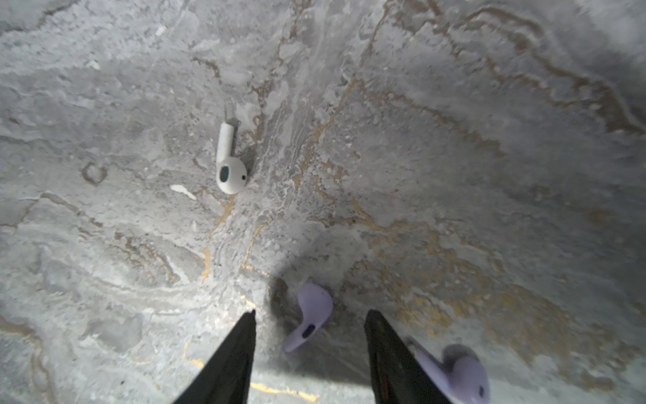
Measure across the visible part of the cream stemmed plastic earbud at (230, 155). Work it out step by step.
Actual span ≈ 3.2 cm
Endpoints: (230, 125), (232, 193)
Span in pixels = √((232 - 230)² + (193 - 125)²) = 68 px
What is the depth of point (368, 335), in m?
0.096
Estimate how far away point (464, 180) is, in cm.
10.2
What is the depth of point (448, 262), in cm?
10.2
